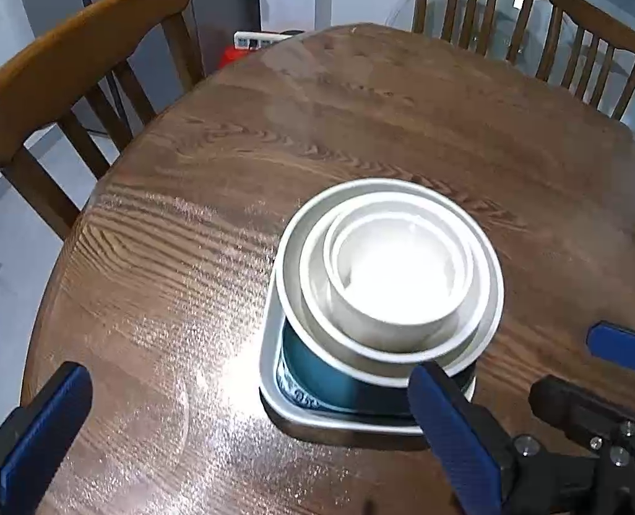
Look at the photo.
(1) From where this photo was taken, how far away is the wooden chair at x=68, y=57, in mm? Digits only.
Solution: 332
(2) Distance to the round wooden table at x=377, y=119 exceeds distance to pixel x=397, y=262 by how much, in mm? Digits only.
Solution: 194
(3) what is distance of pixel x=292, y=165 to the camera
I need it in mm. Digits only.
Solution: 366
(4) How far does pixel x=462, y=146 lie from the point of view of this shot, in mm? Digits only.
Solution: 409
(5) What's the 3D distance the round wooden table at x=377, y=119 to the wooden chair at x=68, y=57, in mm? Digits only.
Solution: 380
(6) Tell me how far into the scene pixel x=231, y=52 sits, measured from the camera. I need it in mm. Digits only.
Solution: 1153
(7) distance pixel x=292, y=165 and pixel x=476, y=476
I need it in mm. Digits only.
Solution: 332
